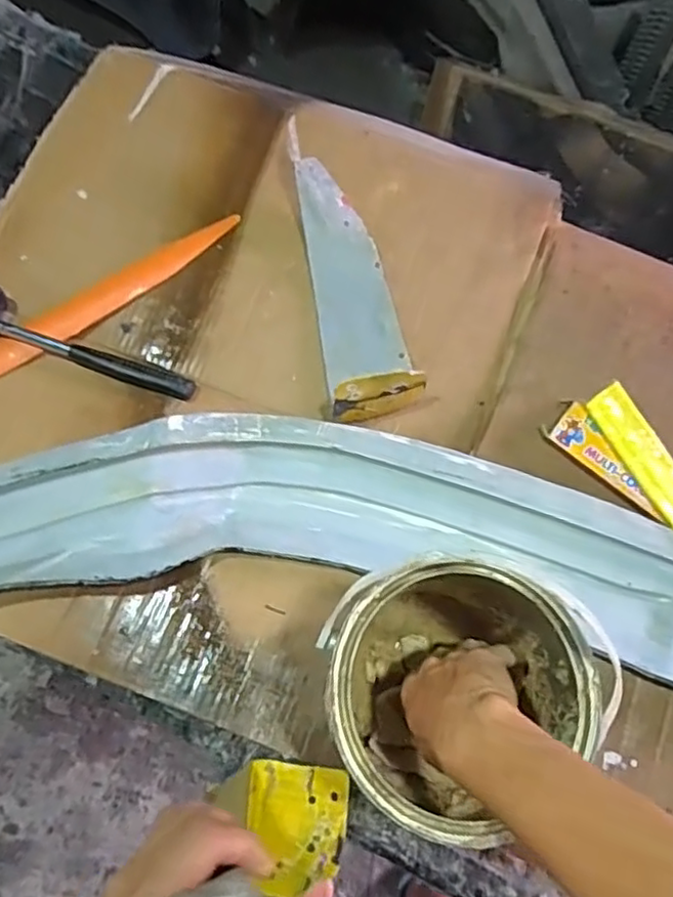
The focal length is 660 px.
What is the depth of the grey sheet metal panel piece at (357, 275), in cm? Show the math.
Endpoints: (293, 115), (347, 423)
Physical size ~ 31.6 cm
Size in pixels = sqrt((347 - 293)**2 + (423 - 115)**2) = 313 px
Depth = focal length * physical size / size in pixels = 660 * 31.6 / 313 = 66.6 cm
